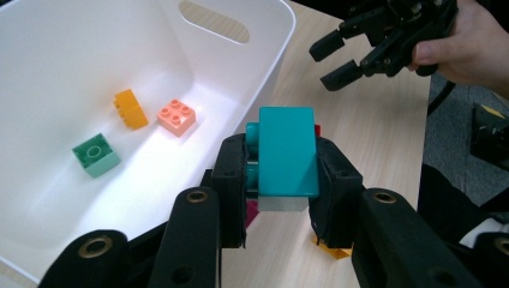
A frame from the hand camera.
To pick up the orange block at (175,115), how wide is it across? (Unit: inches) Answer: 1.4 inches or so.
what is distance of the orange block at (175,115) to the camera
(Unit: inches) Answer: That's 11.5 inches.
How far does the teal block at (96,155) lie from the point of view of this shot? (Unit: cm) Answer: It's about 25.9 centimetres away.
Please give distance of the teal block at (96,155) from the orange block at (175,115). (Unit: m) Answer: It comes to 0.089 metres.
